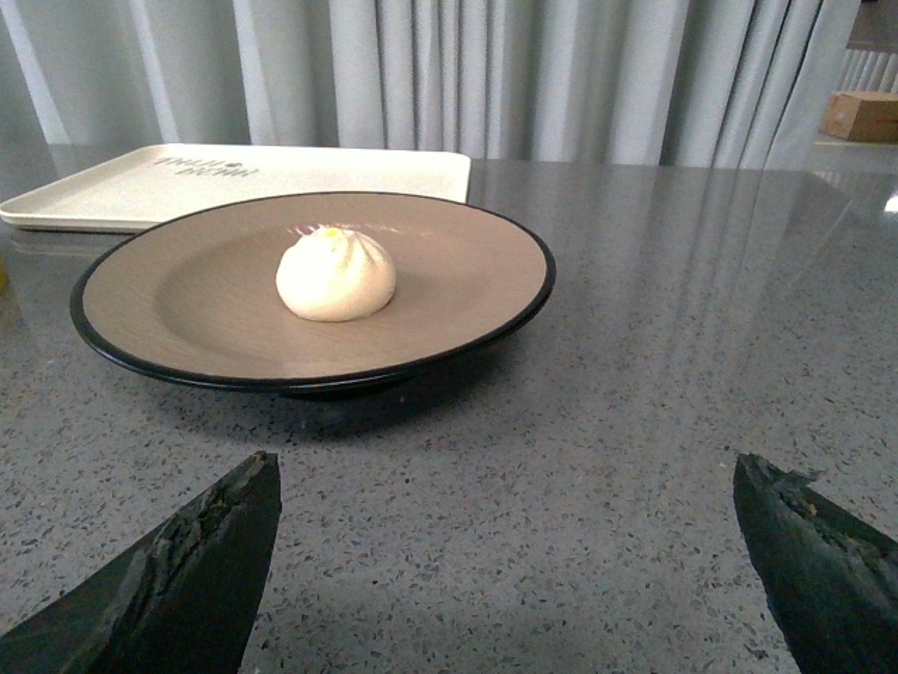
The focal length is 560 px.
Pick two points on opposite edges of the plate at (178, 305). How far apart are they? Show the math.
Real size ≈ 20.3 cm
Opposite edges: (71, 304), (553, 281)
Apparent size = √((553 − 71)² + (304 − 281)²) = 483 px
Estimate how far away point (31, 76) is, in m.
0.675
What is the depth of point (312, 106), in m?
0.697
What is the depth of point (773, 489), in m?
0.088
